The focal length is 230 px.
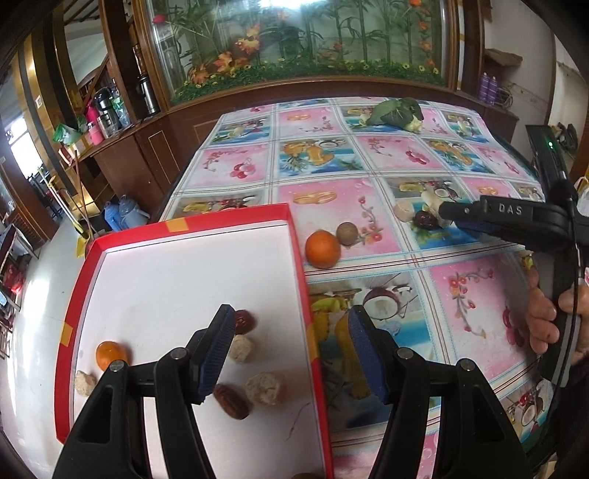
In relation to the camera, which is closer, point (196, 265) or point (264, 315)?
point (264, 315)

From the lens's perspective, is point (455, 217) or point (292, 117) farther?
point (292, 117)

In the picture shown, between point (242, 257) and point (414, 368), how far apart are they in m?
0.178

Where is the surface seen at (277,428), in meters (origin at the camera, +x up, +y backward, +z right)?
(-0.122, -0.119, -0.010)

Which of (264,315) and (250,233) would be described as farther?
(250,233)

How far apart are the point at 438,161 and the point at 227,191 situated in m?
0.346

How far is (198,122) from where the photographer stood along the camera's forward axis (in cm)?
109.3

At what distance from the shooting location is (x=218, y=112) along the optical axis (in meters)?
1.058

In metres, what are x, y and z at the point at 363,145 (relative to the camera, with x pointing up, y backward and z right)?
(0.180, -0.351, 0.123)

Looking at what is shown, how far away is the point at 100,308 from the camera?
0.588 feet

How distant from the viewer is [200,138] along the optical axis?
3.870ft

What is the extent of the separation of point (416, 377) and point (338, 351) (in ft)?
0.336

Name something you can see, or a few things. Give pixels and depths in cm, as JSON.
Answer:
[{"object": "round orange", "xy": [323, 248], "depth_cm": 18.8}, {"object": "small orange mandarin", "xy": [110, 354], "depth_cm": 12.6}, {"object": "brown round fruit", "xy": [347, 234], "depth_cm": 20.9}, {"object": "red-bordered white tray", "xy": [176, 279], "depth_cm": 20.1}, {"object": "dark red date", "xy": [244, 320], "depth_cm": 16.1}]

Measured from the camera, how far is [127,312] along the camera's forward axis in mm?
177

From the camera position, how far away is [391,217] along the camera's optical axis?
9.35 inches

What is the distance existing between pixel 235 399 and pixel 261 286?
9.8cm

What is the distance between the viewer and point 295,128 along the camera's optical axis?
42.2 centimetres

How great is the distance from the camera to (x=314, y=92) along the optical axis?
0.991m
